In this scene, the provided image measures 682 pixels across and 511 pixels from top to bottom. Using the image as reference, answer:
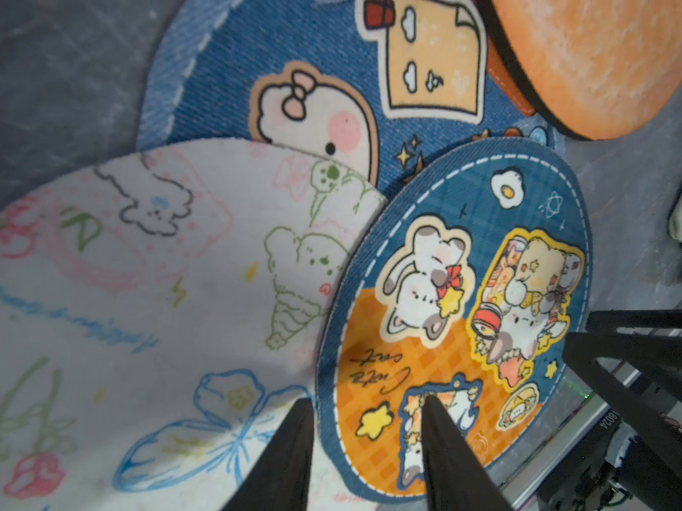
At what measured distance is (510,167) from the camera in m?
0.117

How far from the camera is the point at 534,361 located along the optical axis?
0.531 ft

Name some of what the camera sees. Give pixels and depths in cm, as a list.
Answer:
- denim toast-print coaster (302, 88): 8.5 cm
- blue-orange cat coaster (458, 284): 12.1 cm

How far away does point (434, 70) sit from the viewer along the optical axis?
9.9cm

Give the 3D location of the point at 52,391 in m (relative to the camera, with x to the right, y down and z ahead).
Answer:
(-0.077, 0.034, 0.083)

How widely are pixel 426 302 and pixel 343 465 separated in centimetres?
7.2

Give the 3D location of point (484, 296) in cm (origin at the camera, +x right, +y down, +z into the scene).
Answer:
(6.7, 1.8, 12.9)

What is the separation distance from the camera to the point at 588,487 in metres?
0.211

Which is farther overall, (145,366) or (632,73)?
(632,73)

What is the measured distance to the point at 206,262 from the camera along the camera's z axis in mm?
88

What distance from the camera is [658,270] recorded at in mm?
203

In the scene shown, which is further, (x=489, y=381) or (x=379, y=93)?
(x=489, y=381)

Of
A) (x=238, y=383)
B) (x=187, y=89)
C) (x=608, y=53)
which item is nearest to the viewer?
(x=187, y=89)

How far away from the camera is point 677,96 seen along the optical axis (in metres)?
0.160

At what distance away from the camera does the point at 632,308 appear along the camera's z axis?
201 mm

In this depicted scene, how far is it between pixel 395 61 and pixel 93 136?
0.087 metres

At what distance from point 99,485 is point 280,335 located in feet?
0.216

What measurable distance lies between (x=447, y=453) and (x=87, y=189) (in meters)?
0.107
